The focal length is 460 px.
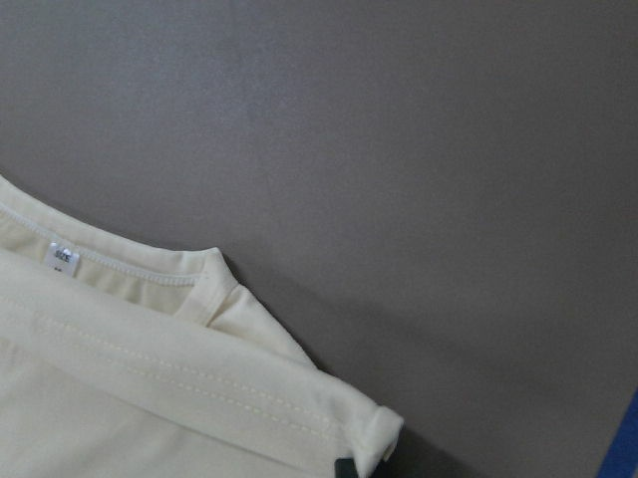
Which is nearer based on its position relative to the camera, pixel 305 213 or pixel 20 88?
pixel 305 213

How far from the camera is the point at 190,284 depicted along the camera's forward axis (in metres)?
0.211

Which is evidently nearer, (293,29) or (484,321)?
(484,321)

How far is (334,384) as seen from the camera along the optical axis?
6.57 inches

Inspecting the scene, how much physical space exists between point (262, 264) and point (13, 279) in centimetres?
12.7

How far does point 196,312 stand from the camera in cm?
20.8

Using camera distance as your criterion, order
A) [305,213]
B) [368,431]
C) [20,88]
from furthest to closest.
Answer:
[20,88]
[305,213]
[368,431]

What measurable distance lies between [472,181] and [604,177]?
4.9 centimetres

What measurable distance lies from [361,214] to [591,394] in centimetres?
11.0

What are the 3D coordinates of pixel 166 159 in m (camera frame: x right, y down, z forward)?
(-0.076, -0.038, 0.227)

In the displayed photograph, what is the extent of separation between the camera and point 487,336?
0.585 feet

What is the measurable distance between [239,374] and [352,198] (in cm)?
8.7

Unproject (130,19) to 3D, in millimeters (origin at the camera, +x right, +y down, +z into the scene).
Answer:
(-102, -117, 247)

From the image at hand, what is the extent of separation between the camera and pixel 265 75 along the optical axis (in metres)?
0.221

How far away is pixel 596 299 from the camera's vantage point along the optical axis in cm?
17.1

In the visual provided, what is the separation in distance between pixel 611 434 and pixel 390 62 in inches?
6.74

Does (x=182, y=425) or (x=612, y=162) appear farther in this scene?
(x=182, y=425)

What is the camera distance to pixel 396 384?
0.184 meters

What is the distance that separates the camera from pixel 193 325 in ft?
0.645

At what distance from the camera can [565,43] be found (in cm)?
18.9

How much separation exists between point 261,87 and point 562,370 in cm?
17.7

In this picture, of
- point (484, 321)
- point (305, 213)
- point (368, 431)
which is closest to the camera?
point (368, 431)

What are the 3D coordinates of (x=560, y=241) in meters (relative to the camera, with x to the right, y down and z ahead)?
(0.093, 0.002, 0.177)
